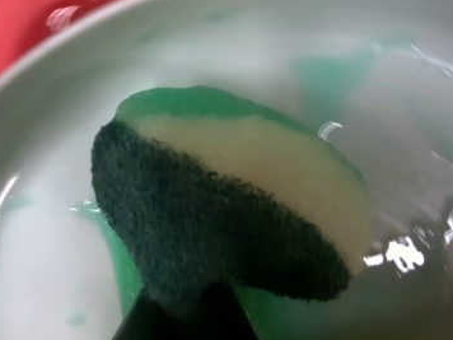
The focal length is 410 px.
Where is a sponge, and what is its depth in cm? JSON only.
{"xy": [233, 200], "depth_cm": 7.9}
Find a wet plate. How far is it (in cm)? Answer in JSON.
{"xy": [420, 51], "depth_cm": 8.7}
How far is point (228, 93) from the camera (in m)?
0.089
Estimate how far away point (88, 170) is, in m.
0.094
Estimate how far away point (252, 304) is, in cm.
9.7
